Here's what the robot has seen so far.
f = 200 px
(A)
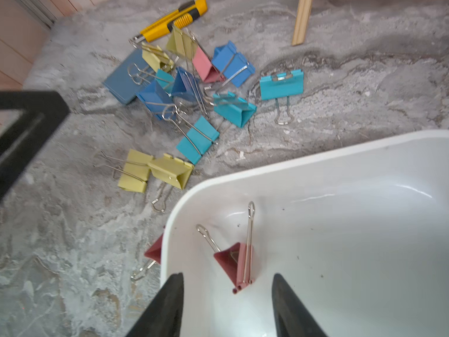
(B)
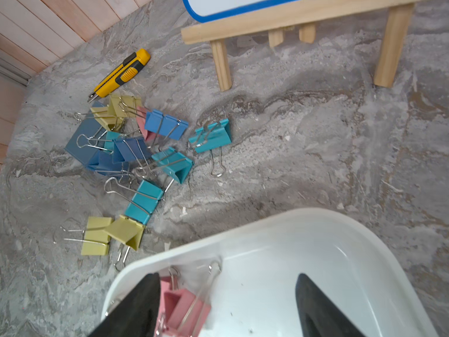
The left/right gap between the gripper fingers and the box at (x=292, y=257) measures 63 mm right.
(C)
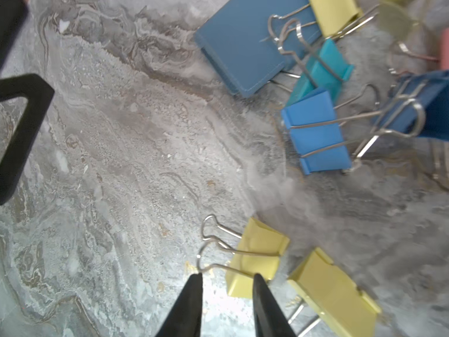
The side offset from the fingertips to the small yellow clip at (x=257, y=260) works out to 21 mm right.
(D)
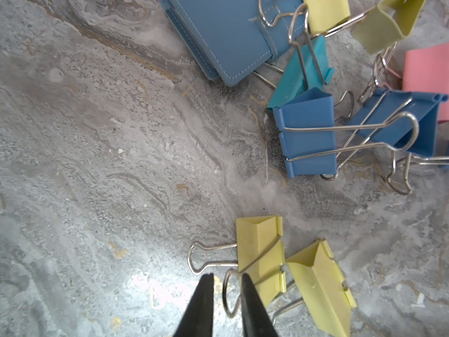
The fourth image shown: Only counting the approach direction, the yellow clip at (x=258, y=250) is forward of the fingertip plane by 31 mm.
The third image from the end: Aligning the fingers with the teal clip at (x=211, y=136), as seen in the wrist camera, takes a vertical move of 12 mm up.
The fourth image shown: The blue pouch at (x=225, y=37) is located 141 mm from the end effector's fingertips.
